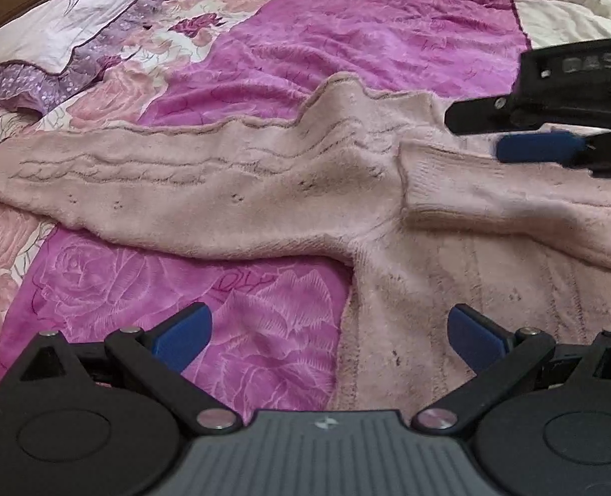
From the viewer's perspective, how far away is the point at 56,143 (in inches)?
11.31

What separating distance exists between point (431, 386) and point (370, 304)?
0.05m

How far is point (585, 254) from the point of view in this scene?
7.78 inches

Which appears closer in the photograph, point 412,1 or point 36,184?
point 36,184

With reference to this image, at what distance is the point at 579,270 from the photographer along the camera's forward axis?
197mm

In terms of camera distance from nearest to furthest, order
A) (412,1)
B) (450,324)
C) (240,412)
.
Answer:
1. (450,324)
2. (240,412)
3. (412,1)

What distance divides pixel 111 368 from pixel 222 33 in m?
0.47

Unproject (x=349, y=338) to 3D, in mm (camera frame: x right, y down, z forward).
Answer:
(21, 44, 177)

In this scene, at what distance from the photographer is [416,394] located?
0.16 meters

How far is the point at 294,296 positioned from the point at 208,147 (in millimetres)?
145

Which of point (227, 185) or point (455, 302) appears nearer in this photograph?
point (455, 302)

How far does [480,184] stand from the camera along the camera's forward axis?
225 mm

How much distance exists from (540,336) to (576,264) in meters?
0.17

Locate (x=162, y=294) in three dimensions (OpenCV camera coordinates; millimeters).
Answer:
(-84, 28, 209)

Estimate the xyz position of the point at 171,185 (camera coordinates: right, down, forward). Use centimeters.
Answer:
(-9.5, -4.3, 25.1)

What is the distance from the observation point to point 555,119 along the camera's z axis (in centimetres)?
11.8

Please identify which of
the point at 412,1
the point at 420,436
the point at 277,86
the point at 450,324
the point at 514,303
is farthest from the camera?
the point at 412,1

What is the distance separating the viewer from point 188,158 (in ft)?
0.88

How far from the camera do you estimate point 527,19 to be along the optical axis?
47.5 cm

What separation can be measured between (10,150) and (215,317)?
0.30 m

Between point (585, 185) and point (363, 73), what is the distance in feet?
0.74

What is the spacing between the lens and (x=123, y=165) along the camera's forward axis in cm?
26.4

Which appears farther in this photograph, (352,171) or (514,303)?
(352,171)
